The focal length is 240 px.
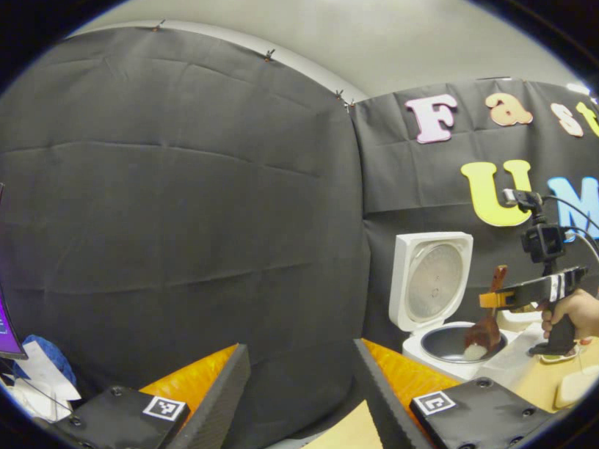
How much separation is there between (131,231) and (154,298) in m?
0.22

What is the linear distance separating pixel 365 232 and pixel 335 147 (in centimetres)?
54.5

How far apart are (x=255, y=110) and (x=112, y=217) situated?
0.70 metres

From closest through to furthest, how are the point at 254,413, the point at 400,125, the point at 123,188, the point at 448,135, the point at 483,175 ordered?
the point at 123,188 → the point at 254,413 → the point at 483,175 → the point at 448,135 → the point at 400,125

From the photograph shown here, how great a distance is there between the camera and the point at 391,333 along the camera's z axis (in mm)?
997

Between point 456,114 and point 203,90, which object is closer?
point 203,90

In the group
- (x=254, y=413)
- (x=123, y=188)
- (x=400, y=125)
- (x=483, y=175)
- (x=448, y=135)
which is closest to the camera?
(x=123, y=188)

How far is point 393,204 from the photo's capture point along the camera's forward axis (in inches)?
44.30

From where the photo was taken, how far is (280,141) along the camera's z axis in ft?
3.04

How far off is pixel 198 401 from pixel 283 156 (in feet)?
3.13

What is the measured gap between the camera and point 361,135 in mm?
1320

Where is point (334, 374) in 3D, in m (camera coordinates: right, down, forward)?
(0.185, 0.864, 0.954)

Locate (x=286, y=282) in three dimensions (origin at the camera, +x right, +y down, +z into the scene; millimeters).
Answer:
(-49, 248, 860)

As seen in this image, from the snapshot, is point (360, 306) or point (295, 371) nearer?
point (295, 371)

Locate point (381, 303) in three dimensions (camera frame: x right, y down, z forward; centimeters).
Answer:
(42.1, 45.0, 107.7)

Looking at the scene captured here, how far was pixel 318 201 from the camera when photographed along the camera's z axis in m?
1.03

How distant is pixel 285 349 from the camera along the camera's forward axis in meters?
0.81

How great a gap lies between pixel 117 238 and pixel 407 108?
151.2 cm

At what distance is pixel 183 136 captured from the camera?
0.63 meters

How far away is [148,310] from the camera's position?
1.676 ft

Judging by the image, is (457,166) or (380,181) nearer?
(457,166)

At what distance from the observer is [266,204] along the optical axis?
2.754 ft

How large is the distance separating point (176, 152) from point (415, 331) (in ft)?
2.94
